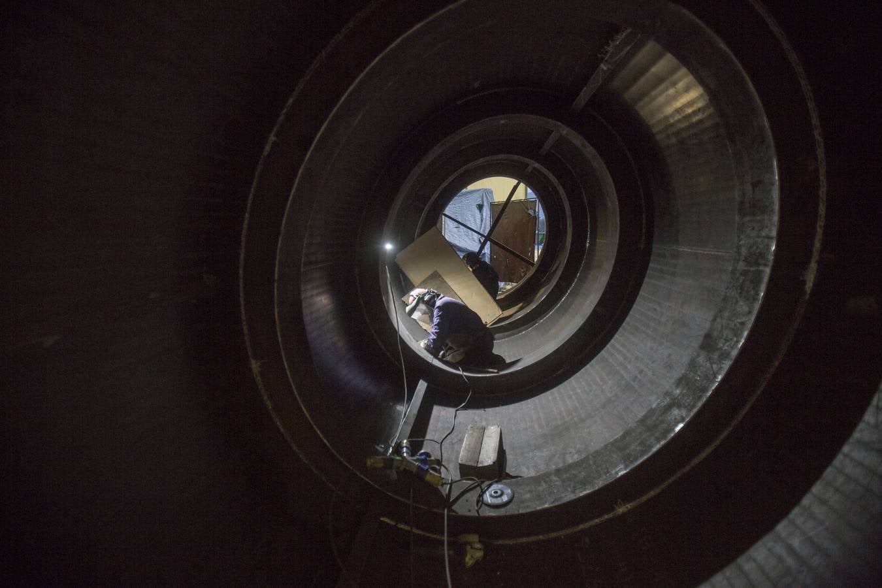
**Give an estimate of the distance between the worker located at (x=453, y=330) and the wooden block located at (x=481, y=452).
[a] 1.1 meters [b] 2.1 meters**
a

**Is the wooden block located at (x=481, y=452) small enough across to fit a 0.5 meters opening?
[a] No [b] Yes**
b

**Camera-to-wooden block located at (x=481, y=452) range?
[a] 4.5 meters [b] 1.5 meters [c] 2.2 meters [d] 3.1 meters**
c

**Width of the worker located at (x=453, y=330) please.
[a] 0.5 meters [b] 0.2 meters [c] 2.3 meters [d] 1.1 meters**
a

